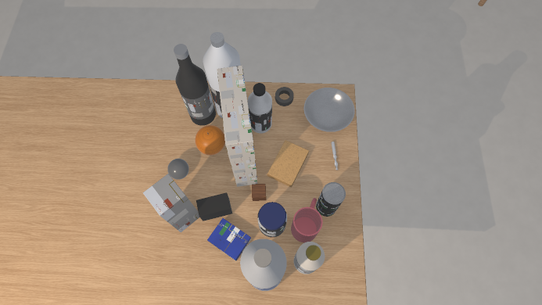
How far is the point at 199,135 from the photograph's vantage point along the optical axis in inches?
38.49

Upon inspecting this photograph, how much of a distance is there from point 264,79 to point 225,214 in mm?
1046

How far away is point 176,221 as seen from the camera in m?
0.864

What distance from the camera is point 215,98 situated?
3.208 feet

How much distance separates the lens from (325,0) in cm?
205.1

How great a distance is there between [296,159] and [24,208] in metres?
0.750

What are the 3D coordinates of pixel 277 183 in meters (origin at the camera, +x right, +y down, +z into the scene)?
(0.016, 0.084, 1.003)

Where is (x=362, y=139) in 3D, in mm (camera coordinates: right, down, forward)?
(420, -59, 1736)

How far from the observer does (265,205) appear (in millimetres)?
877

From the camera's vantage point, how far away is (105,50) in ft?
6.320

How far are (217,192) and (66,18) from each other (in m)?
1.663

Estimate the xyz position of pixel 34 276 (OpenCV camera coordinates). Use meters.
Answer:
(-0.599, 0.314, 0.906)

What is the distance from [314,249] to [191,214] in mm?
318

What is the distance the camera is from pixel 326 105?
109.0cm

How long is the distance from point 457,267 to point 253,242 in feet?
3.817

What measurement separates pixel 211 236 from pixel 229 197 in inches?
4.64

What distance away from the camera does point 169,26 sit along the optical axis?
198.5cm

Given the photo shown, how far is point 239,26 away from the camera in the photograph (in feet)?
6.508

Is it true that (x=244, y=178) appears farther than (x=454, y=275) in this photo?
No

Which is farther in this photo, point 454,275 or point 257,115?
point 454,275
